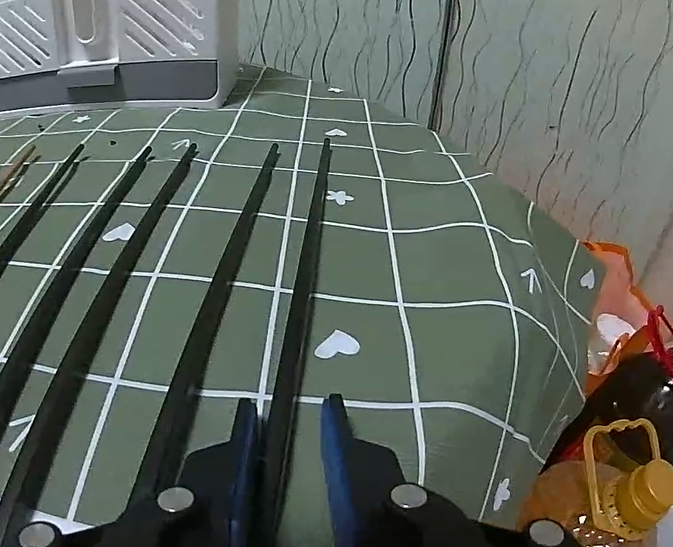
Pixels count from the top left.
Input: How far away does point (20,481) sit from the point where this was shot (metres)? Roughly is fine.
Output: 0.10m
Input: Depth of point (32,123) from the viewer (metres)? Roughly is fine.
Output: 0.29m
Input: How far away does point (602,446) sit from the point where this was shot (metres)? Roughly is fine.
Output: 0.36m
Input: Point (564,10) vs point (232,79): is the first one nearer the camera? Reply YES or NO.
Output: NO
